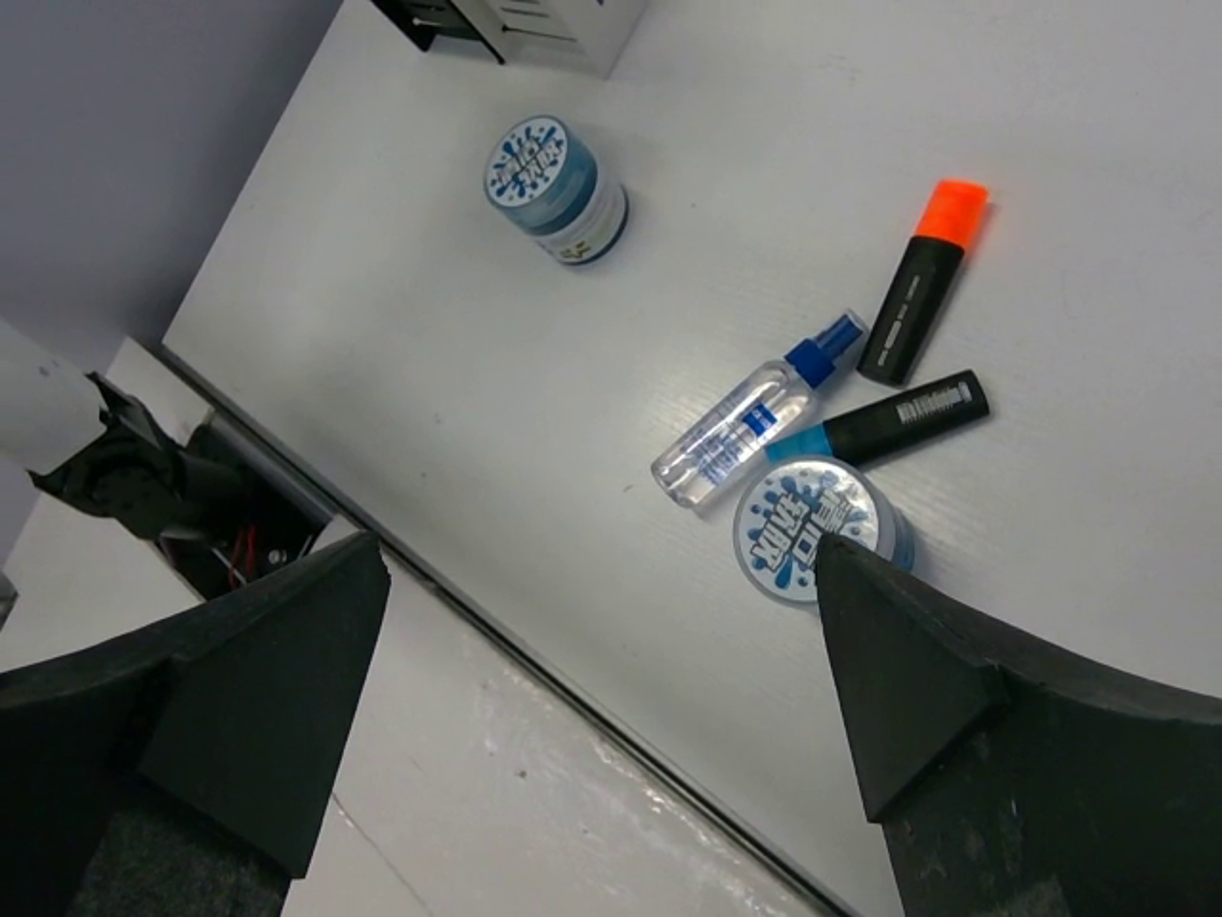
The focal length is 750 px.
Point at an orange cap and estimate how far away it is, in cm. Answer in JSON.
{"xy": [951, 218], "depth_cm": 36.0}
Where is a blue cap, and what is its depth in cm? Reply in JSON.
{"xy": [816, 354], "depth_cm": 37.0}
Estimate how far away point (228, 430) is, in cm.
62.2
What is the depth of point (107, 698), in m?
0.071
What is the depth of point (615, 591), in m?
0.420
